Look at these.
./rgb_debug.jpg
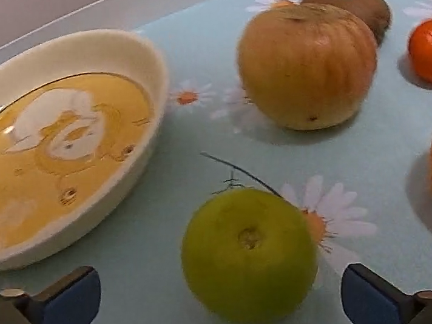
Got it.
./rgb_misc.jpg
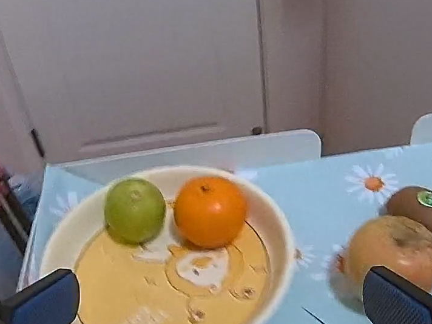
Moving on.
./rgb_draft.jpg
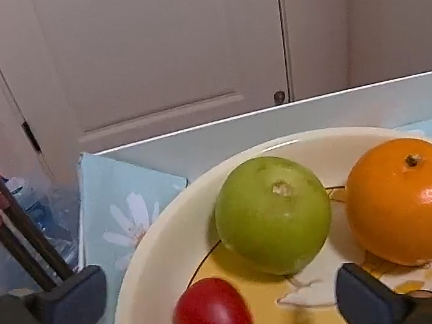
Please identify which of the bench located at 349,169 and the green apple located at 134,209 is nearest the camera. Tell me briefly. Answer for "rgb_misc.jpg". Looks like the green apple.
